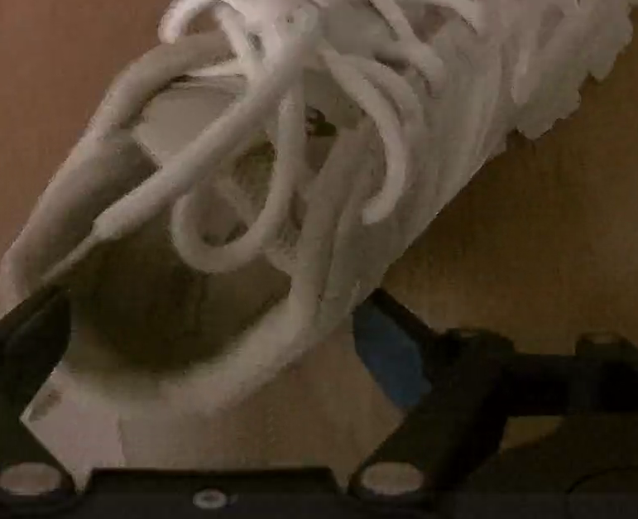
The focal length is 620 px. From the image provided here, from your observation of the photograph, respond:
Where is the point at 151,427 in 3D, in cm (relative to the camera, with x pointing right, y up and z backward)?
(-7.6, -8.2, -27.9)

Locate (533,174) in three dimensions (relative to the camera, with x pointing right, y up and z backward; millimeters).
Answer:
(78, 28, -213)

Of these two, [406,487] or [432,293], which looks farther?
[432,293]

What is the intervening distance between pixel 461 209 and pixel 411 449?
6.49 inches

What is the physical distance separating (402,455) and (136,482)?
0.029 meters

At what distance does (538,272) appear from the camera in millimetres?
217

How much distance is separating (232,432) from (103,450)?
7.8 centimetres

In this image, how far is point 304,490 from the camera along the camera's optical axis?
61 mm

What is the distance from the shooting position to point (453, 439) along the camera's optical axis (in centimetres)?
7.0

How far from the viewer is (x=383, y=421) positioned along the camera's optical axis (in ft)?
0.791

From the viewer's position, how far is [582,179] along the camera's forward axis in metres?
0.208

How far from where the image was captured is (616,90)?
0.199m

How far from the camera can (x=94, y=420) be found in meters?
0.291

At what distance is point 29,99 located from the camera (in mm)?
282

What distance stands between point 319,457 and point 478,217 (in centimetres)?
11.7
